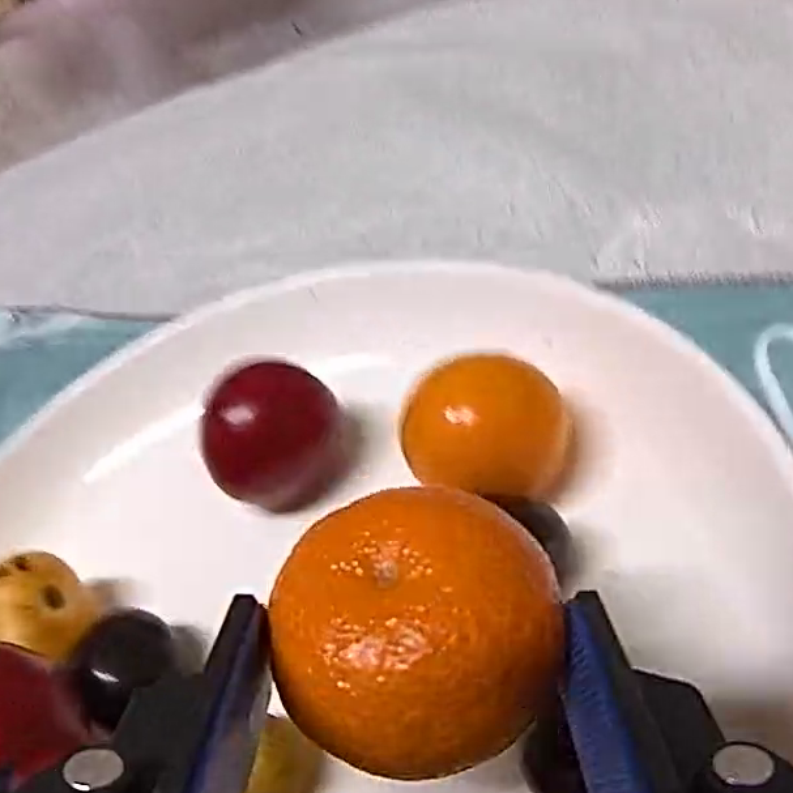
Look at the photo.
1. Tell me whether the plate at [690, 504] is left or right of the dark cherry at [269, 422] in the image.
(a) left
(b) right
(b)
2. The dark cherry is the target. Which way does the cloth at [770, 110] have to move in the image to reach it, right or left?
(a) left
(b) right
(a)
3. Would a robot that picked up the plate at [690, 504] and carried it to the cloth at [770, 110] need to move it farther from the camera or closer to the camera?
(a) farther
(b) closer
(a)
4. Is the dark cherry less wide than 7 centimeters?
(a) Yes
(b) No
(a)
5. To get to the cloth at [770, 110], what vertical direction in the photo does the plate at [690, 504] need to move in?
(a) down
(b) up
(b)
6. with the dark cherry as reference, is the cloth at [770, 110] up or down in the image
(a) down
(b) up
(b)
